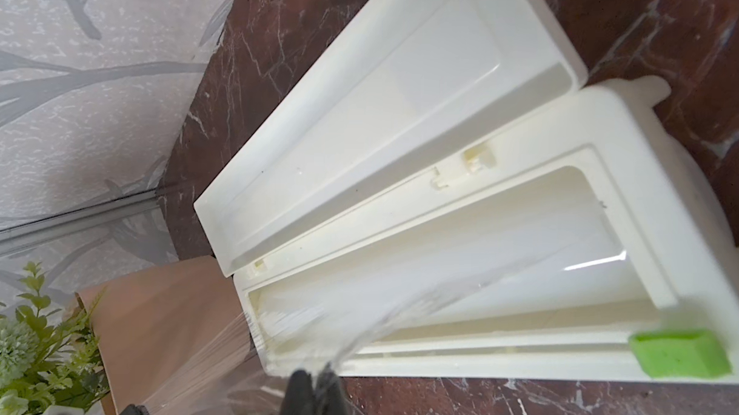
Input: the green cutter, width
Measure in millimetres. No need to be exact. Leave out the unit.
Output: 15
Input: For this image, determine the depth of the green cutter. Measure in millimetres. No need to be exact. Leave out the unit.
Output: 124
